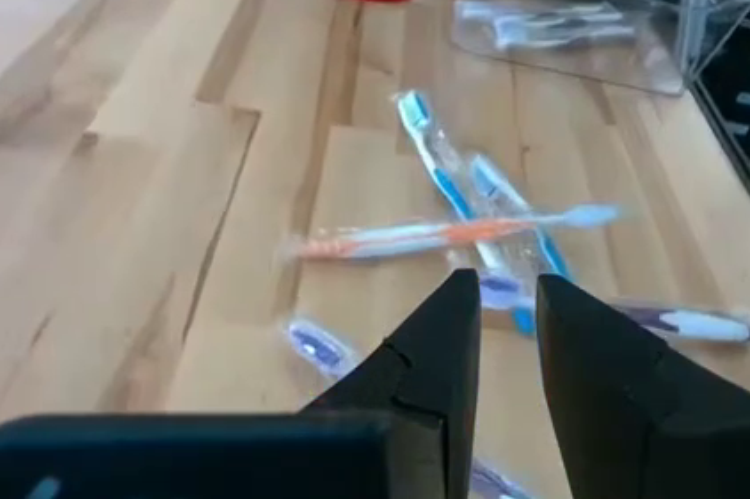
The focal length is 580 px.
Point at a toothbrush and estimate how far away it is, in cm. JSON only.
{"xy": [382, 242], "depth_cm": 31.0}
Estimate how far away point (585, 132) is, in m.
0.446
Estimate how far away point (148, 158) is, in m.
0.316
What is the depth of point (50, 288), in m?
0.251
